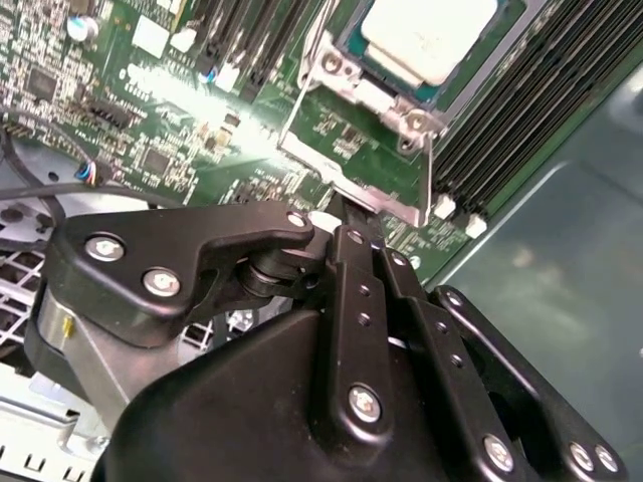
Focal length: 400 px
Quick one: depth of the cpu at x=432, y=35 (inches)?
6.3 inches.
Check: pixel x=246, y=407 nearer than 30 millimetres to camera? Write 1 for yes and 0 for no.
0
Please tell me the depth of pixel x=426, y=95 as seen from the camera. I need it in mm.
175 millimetres.
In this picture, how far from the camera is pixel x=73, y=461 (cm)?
19.4 centimetres.
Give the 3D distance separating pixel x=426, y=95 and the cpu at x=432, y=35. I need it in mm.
24 millimetres.
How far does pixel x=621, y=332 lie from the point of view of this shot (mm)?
128 millimetres.
